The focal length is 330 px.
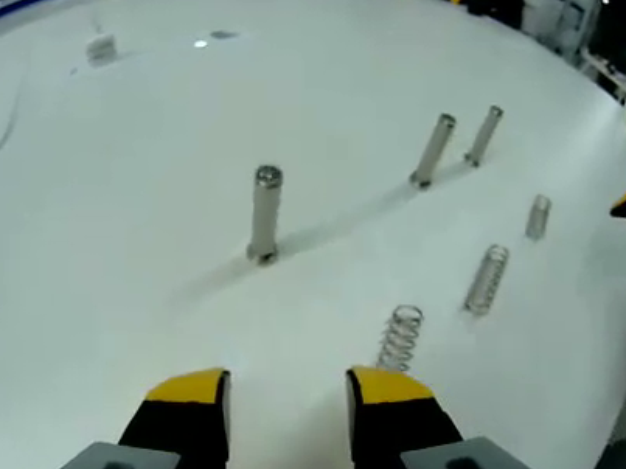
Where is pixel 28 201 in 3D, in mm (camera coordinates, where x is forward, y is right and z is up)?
(167, -197, 21)

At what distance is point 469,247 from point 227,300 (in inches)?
6.11

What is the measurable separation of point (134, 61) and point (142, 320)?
0.327m

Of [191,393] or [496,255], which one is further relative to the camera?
[496,255]

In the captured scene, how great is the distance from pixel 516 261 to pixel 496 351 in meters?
0.075

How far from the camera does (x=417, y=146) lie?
0.871 ft

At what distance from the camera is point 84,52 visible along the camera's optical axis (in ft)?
1.075

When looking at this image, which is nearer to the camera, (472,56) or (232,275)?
(232,275)

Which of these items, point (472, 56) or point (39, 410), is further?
point (472, 56)

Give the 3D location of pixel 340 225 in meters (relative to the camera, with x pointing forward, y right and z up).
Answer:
(0.197, 0.017, 0.005)

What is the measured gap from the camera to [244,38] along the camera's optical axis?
38.1 cm

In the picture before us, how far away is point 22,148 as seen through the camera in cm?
19.7

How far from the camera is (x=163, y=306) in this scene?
0.147m

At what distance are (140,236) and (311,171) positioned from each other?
0.120m

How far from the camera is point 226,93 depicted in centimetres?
27.6

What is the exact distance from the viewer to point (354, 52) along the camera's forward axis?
398 millimetres

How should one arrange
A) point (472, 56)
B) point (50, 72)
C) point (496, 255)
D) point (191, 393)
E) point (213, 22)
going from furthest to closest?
point (472, 56) → point (213, 22) → point (50, 72) → point (496, 255) → point (191, 393)

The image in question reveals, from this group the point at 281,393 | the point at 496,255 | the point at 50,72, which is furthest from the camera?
the point at 50,72

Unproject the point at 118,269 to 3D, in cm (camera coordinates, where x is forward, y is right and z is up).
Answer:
(15.3, -10.2, -2.0)

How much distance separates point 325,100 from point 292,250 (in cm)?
17.7

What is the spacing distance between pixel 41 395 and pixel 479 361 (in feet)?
0.727

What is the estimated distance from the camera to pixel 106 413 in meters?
0.108

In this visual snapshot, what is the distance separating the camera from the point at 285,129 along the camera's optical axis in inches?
9.87
